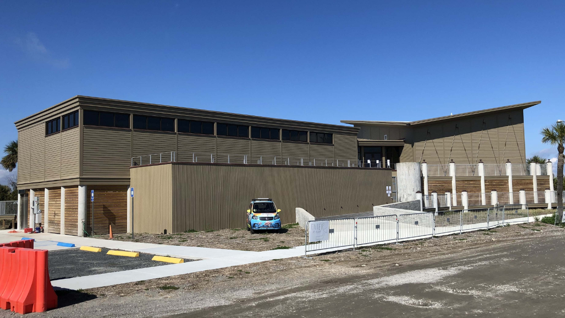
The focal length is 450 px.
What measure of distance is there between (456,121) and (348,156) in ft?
45.6

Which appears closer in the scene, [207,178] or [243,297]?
[243,297]

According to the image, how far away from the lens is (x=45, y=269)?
30.9 ft

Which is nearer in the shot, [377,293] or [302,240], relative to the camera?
[377,293]

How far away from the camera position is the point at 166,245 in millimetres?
21144

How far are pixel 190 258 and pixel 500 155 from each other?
1640 inches

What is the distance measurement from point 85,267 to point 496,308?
1267 cm

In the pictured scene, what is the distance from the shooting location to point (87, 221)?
30.2 meters

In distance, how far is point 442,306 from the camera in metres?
9.19

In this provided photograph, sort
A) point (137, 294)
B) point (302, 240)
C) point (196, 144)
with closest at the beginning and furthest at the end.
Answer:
point (137, 294)
point (302, 240)
point (196, 144)

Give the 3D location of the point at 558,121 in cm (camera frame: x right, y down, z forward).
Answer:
(2038, -273, 3254)

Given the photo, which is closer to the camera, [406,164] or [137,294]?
[137,294]

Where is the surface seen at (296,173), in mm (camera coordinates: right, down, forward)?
(1062, 1098, 33793)

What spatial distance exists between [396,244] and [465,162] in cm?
3147

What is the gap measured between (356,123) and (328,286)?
132 feet

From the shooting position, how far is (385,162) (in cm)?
5077

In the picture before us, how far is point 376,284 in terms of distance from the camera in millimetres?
11680

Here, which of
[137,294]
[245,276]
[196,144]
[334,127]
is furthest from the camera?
[334,127]

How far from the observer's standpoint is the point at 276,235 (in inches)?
965

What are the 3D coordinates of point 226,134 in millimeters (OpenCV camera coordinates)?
(-4491, -1933, 35962)

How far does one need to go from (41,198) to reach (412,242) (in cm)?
2984

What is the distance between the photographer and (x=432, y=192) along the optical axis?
1545 inches

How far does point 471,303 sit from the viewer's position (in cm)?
942
